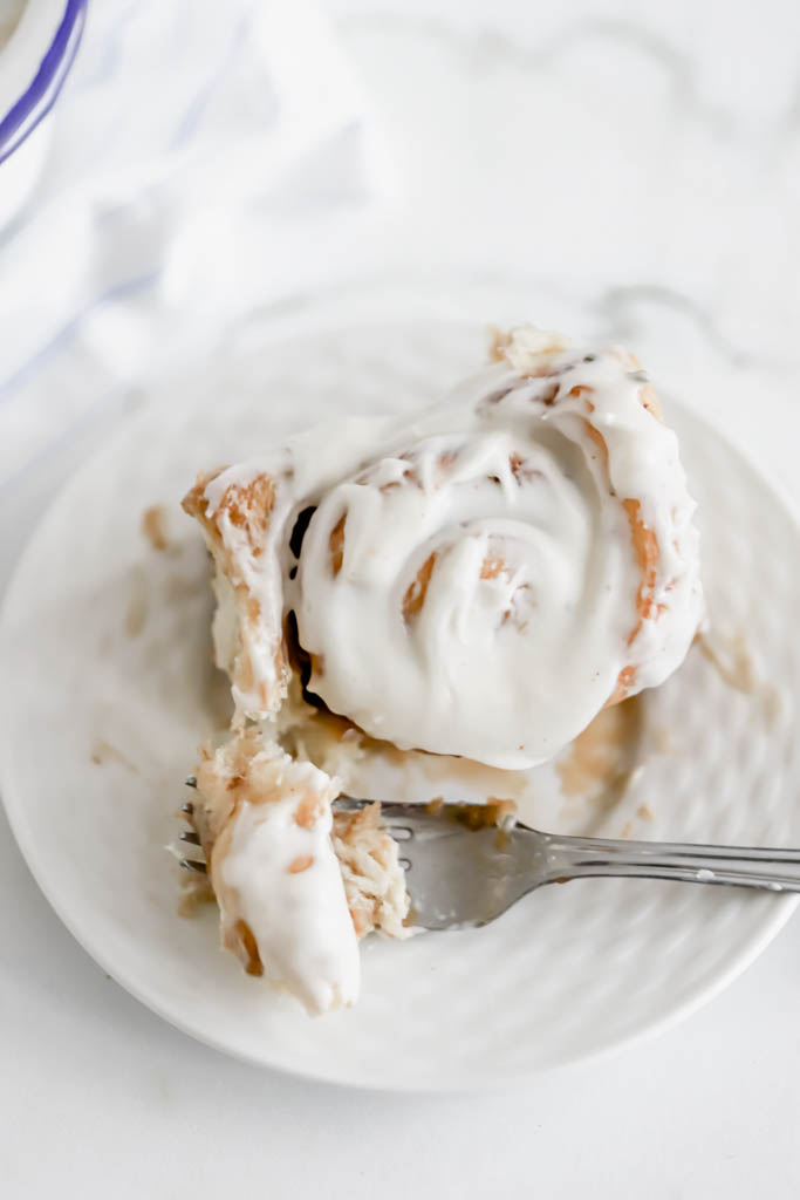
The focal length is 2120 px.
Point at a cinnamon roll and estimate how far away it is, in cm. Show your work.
Location: (452, 581)
Opposite edges: (203, 792), (658, 408)
Size in pixels = √((658 - 203)² + (792 - 408)²) = 595 px
True size ≈ 11.5 cm
Distance = focal length × true size / size in pixels = 2120 × 11.5 / 595 = 41.0 cm
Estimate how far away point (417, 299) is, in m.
0.489
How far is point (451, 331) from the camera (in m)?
0.455
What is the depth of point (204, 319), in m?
0.485
